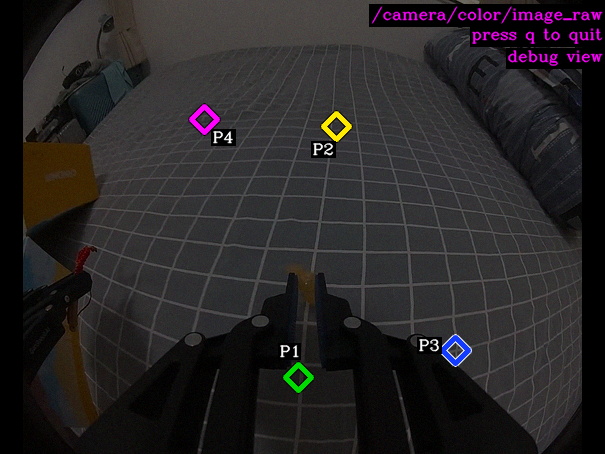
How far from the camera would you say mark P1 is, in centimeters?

14.4 centimetres.

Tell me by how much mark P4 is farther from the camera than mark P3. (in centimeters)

26.7 centimetres.

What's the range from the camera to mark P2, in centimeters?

38.1 centimetres.

